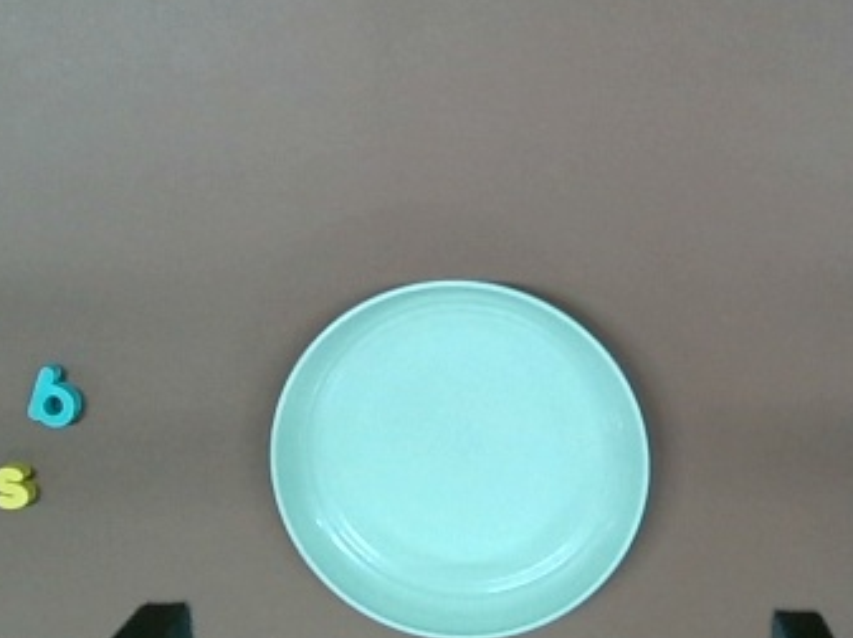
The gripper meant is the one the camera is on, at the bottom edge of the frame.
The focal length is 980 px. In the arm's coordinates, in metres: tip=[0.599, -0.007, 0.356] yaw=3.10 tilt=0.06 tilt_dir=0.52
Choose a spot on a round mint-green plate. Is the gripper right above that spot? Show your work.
Round mint-green plate: pixel (461, 454)
Spot straight below the gripper: (562, 288)
Offset right in the picture ≈ -0.055 m
Offset up in the picture ≈ -0.089 m
Picture right, in the arm's axes = (cos(yaw), sin(yaw)) = (cos(3.10), sin(3.10)) = (-0.999, 0.042)
Picture up, in the arm's axes = (-sin(yaw), cos(yaw)) = (-0.042, -0.999)
Move = offset right × picture right + offset up × picture up = -0.055 × (-0.999, 0.042) + (-0.089) × (-0.042, -0.999) = (0.059, 0.087) m
Target = tip + move = (0.599, -0.007) + (0.059, 0.087) = (0.658, 0.080) m
Distance to move = √(0.059² + 0.087²) = 0.105 m
Lined up (within 0.02 m)? 0.105 ≥ 0.02, so no
